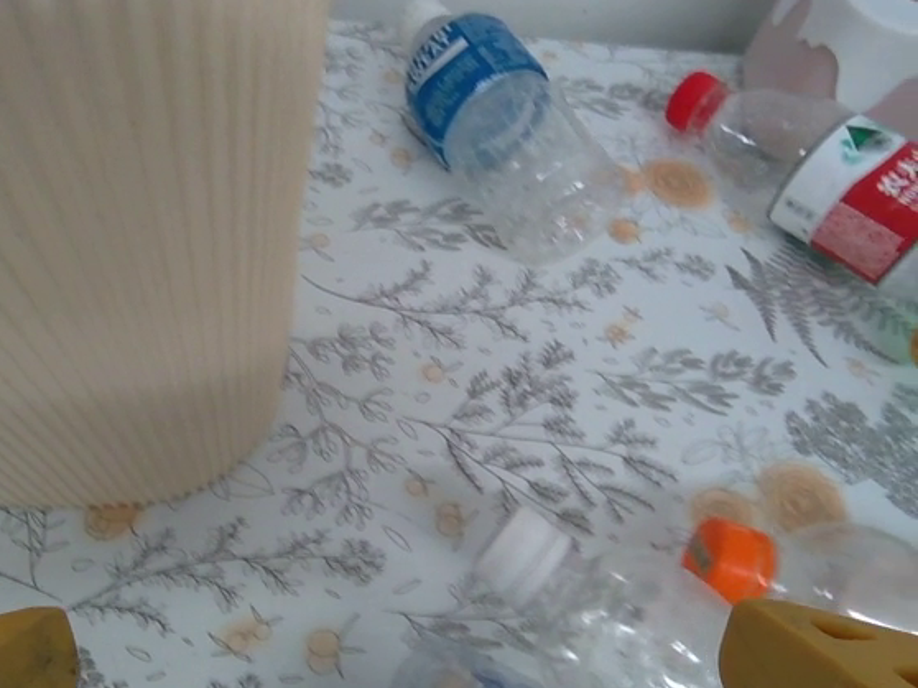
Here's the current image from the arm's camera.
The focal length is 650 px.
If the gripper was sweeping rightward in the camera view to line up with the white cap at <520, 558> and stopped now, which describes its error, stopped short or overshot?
stopped short
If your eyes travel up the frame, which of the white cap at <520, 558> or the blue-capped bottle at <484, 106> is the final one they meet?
the blue-capped bottle
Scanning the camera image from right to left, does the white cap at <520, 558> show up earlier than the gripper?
yes
